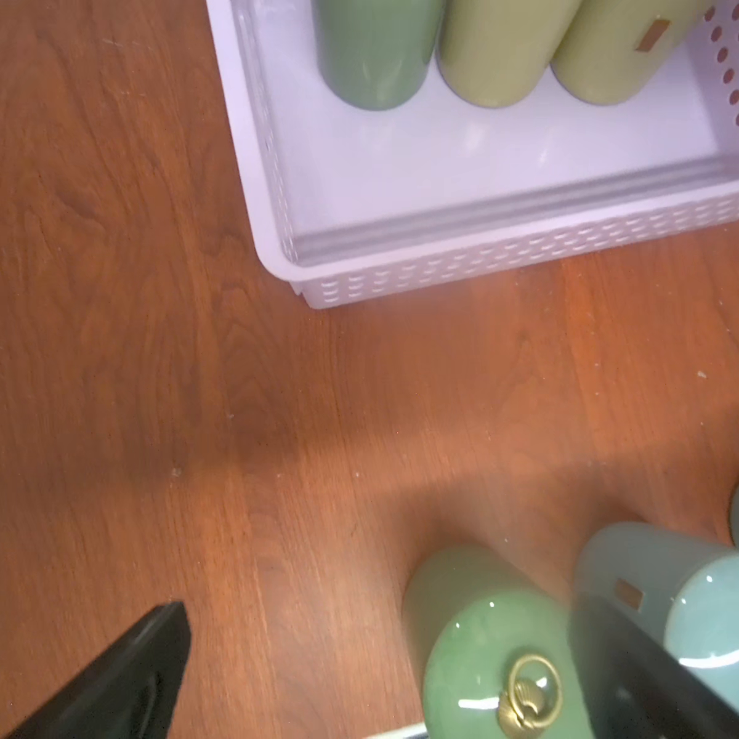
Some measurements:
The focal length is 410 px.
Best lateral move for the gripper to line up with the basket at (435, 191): right.
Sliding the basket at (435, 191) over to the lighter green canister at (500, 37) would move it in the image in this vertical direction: up.
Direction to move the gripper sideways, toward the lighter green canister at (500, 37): right.
